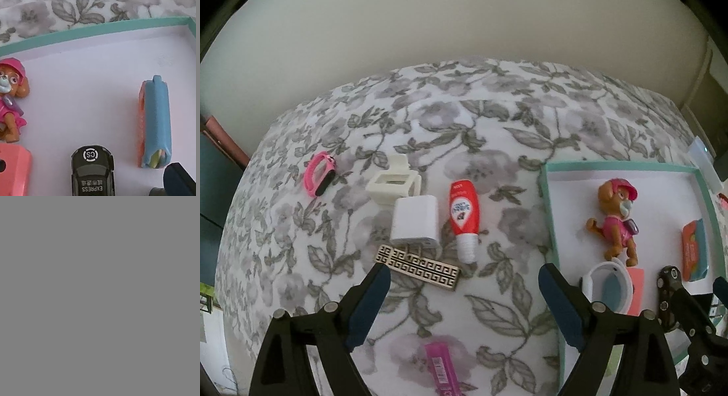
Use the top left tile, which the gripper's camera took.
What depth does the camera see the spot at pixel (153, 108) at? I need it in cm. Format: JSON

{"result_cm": 15}

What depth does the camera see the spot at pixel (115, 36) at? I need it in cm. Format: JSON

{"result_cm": 22}

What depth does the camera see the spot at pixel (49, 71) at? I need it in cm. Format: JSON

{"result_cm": 21}

